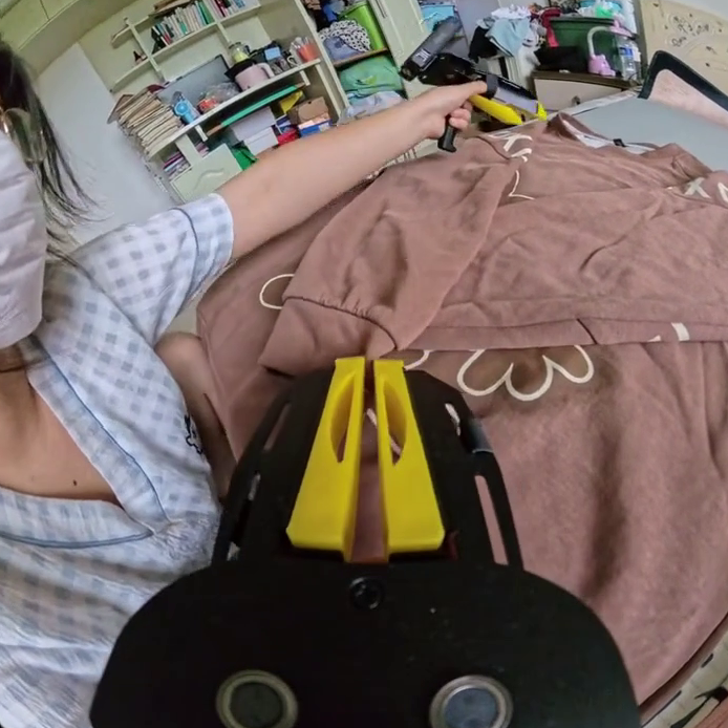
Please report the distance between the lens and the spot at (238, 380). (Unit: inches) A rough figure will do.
10 in
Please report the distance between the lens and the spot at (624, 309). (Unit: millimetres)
137 mm
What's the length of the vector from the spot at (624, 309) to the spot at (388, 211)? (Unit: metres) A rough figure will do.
0.25 m
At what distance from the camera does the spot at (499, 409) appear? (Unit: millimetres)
154 mm
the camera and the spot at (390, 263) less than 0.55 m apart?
yes
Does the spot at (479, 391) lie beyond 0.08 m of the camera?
yes
